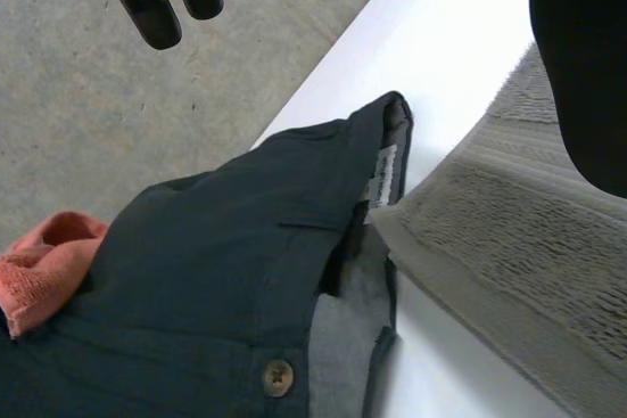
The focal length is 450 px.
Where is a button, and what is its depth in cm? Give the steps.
Location: (277, 375)
Edge pixels: (262, 378), (293, 378)
Span in the image = 293 − 262 = 31 px
Actual span ≈ 1.6 cm
Distance = focal length × actual span / span in the image = 450 × 1.6 / 31 = 23.2 cm
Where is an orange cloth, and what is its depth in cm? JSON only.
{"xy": [30, 275], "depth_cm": 27.2}
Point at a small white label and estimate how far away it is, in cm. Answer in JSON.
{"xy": [382, 172], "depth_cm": 31.8}
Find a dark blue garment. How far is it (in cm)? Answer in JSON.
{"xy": [224, 294], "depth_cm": 26.3}
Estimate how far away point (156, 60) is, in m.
0.591
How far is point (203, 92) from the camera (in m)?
0.621
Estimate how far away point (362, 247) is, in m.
0.271
